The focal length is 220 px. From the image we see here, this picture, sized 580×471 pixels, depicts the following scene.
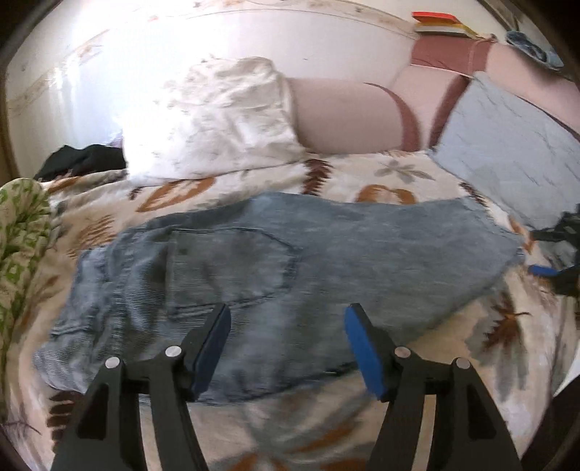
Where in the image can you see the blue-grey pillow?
(515, 152)

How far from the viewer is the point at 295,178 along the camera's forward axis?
1.228 feet

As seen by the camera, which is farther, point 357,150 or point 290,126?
point 357,150

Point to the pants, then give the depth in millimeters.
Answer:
(276, 268), 203 millimeters

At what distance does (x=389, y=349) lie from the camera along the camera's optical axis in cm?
7.4

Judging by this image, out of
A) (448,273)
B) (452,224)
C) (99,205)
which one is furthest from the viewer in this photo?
(99,205)

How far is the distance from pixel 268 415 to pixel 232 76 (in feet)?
1.929

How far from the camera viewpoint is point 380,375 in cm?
6.3

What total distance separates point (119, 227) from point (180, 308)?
0.234 metres

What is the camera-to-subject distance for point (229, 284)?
17.9 centimetres

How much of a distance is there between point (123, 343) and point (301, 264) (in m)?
0.168

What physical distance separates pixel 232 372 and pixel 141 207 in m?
0.334

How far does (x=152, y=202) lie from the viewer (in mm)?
339

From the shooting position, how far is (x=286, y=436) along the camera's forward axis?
0.109 meters

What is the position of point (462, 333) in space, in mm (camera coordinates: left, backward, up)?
(-172, -154, -82)

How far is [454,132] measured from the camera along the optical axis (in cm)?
43.5

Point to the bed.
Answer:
(508,348)

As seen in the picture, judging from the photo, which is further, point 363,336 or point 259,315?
point 259,315

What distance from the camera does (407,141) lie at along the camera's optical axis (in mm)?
551

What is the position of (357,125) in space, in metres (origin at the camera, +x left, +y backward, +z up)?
(-0.189, -0.505, 0.328)
